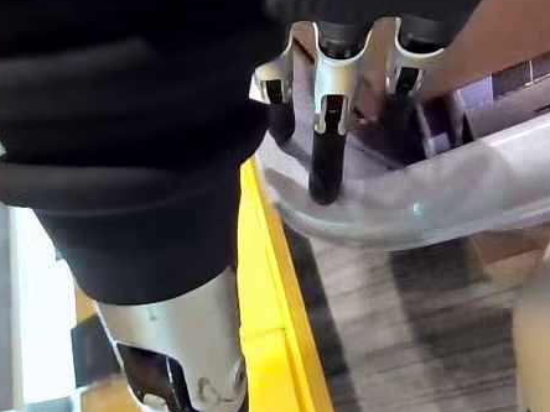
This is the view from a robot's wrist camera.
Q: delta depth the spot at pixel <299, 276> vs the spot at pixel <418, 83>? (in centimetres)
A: approximately 58.4 centimeters
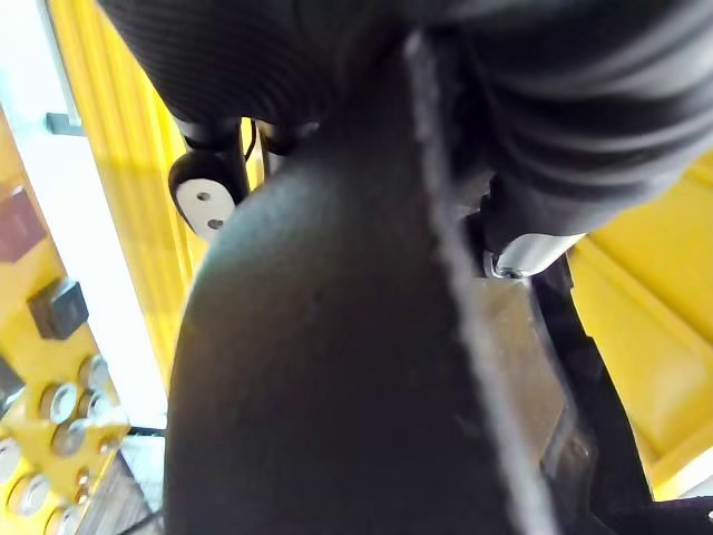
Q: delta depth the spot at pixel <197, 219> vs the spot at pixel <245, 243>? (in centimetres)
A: approximately 3.5 centimeters
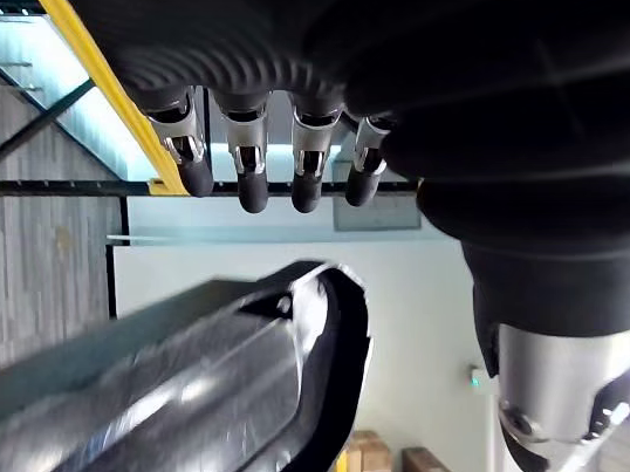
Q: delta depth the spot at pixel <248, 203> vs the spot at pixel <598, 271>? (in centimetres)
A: approximately 12.0 centimeters
